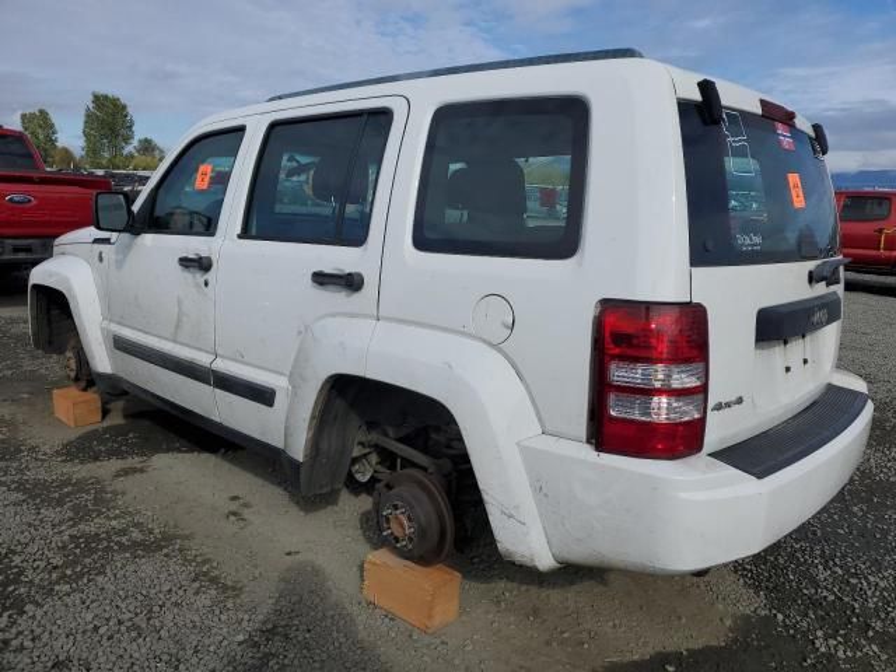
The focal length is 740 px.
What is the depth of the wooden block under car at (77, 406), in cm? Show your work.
Endpoints: (52, 406), (102, 406)
Physical span: about 32.6 cm
Apparent span = 102 - 52 = 50 px
Depth = focal length * physical span / apparent span = 740 * 32.6 / 50 = 482.5 cm
